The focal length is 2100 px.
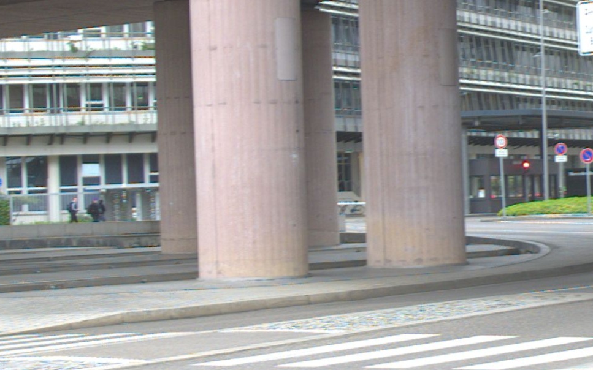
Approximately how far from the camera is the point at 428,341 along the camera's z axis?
2425 centimetres

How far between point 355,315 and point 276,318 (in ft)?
3.64

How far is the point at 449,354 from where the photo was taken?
22.3 metres

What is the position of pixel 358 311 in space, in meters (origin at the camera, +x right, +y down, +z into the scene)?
(0.88, 1.78, 29.62)

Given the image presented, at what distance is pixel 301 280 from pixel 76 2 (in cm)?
2893

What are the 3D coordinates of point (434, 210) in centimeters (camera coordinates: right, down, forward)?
(272, 50, 4143)

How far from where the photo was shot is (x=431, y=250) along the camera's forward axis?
41.4 meters

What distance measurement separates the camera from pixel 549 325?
84.7 feet

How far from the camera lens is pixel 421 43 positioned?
136ft

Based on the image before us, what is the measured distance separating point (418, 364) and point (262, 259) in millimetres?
16917

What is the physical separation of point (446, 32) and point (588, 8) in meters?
24.1

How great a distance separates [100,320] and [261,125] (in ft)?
27.1

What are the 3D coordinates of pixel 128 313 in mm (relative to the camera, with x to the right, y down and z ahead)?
(-2457, 1866, 30906)

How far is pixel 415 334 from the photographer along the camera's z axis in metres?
25.1

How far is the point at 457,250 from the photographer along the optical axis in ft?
136

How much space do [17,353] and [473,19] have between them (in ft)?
63.2

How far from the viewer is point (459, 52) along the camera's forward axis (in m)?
41.6

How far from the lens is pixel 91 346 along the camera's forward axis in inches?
1006
